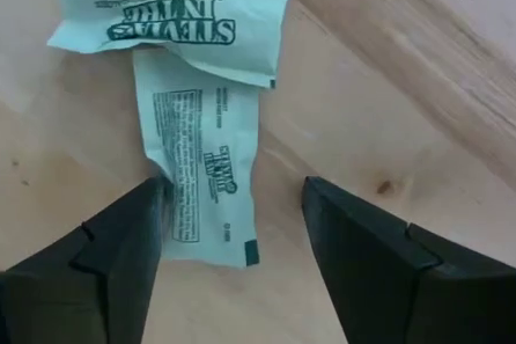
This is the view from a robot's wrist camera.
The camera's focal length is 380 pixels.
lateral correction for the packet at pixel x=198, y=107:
Left.
